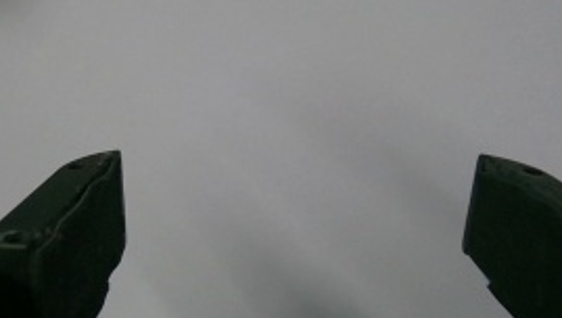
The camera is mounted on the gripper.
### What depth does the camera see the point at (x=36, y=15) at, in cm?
27.5 cm

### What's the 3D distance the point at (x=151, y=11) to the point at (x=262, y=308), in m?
0.184 m

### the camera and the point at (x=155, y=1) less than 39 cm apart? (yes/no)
yes

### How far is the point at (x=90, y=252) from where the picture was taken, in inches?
3.1 in

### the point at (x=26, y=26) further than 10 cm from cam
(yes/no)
yes

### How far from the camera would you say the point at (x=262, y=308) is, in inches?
6.0 in

